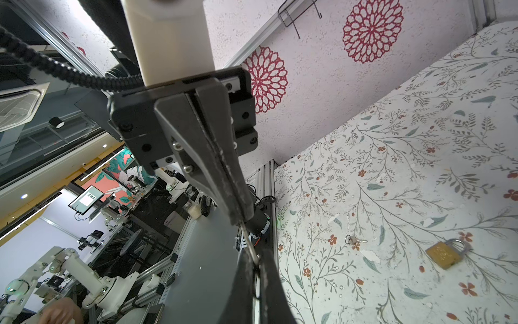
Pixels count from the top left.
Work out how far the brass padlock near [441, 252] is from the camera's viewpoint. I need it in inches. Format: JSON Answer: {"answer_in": 9.5}
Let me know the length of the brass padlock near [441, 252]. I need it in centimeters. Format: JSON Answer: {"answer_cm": 4.6}
